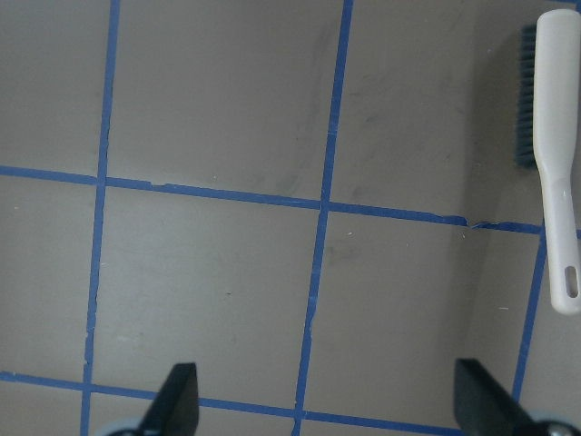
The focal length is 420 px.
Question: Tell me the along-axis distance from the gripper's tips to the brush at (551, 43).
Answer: 24 centimetres.

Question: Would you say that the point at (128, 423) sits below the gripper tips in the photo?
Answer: Yes.

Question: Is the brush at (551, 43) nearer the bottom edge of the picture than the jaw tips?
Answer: No.

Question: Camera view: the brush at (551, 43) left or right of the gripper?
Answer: Right.

